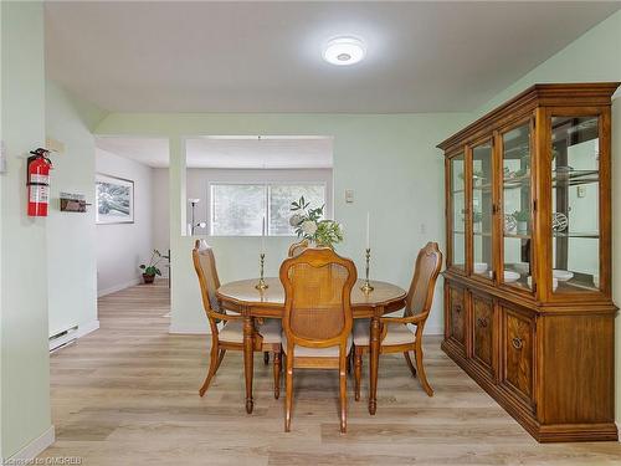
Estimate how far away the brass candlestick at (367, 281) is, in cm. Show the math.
Opposite edges: (365, 249), (368, 293)
Real size ~ 30.6 cm
Size in pixels = sqrt((368 - 365)**2 + (293 - 249)**2) = 44 px
Focal length ~ 370 px
Distance from the camera = focal length * real size / size in pixels = 370 * 30.6 / 44 = 257.3 cm
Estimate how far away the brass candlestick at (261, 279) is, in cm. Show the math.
Opposite edges: (261, 252), (261, 290)
Real size ~ 27.8 cm
Size in pixels = 290 - 252 = 38 px
Distance from the camera = focal length * real size / size in pixels = 370 * 27.8 / 38 = 270.7 cm
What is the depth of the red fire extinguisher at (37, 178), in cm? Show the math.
Opposite edges: (39, 147), (39, 217)
Real size ~ 32.8 cm
Size in pixels = 217 - 147 = 70 px
Distance from the camera = focal length * real size / size in pixels = 370 * 32.8 / 70 = 173.4 cm
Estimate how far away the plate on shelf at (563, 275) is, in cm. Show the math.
Opposite edges: (552, 273), (573, 276)
Real size ~ 11.8 cm
Size in pixels = sqrt((573 - 552)**2 + (276 - 273)**2) = 21 px
Distance from the camera = focal length * real size / size in pixels = 370 * 11.8 / 21 = 207.9 cm
